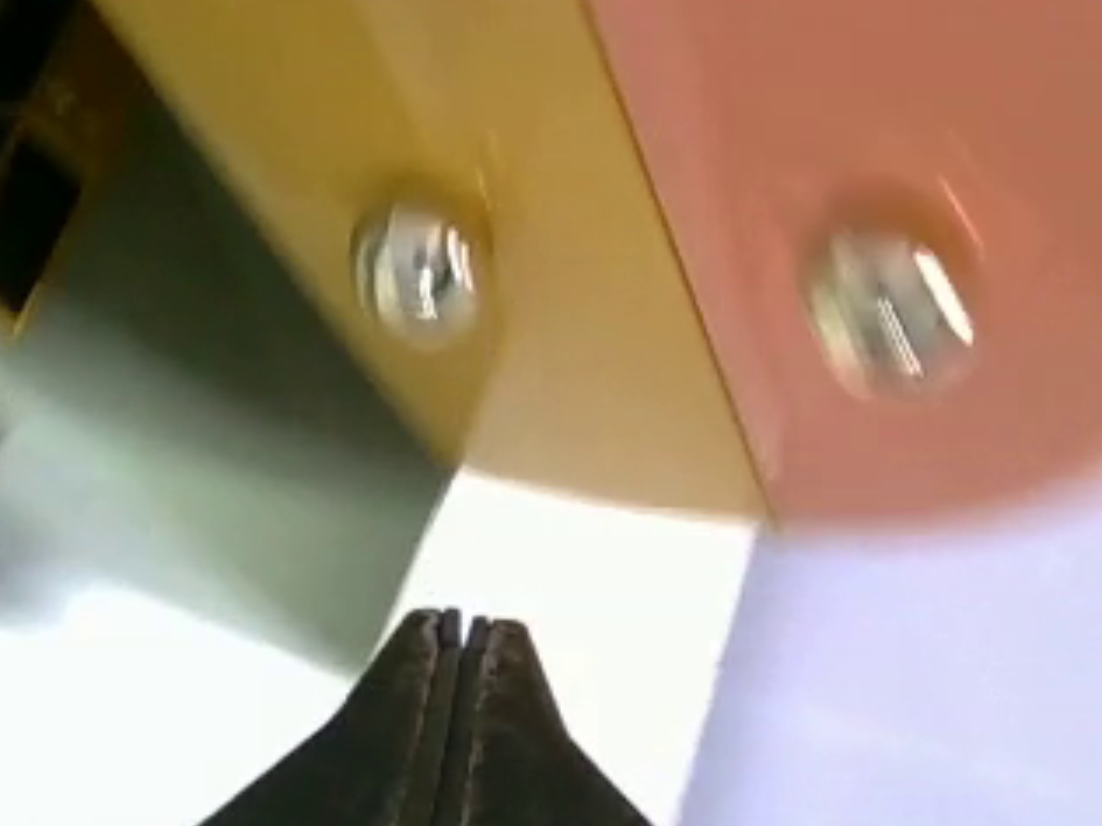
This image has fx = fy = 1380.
estimated width of the silver knob seen at [886, 313]:
0.8 inches
depth to the silver knob seen at [886, 313]:
7.5 inches
